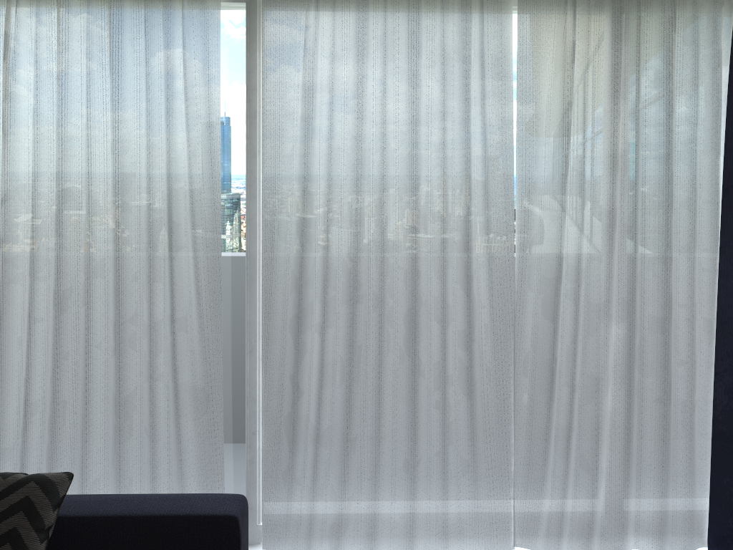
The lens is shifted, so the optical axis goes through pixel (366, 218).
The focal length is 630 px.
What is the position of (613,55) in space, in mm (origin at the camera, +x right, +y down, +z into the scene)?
(1072, -709, 2749)

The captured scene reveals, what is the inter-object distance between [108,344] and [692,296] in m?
2.62

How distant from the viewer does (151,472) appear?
280 cm

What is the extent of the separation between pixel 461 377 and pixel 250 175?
1.30 m

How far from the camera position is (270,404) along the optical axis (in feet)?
9.13

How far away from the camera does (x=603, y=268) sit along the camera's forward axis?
278cm

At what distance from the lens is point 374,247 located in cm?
279

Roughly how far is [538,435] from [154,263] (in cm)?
186

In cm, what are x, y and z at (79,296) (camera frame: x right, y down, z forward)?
(-128, 35, 281)

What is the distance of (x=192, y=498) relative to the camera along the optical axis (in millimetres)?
2287

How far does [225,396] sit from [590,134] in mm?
2048

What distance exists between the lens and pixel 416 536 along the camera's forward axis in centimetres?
279

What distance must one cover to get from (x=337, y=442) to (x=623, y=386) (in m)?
1.30

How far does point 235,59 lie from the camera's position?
289 cm

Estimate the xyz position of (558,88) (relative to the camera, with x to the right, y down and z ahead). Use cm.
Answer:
(84, -57, 276)

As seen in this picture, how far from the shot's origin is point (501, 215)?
110 inches

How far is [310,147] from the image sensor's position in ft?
8.86

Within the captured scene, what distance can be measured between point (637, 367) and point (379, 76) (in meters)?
1.74
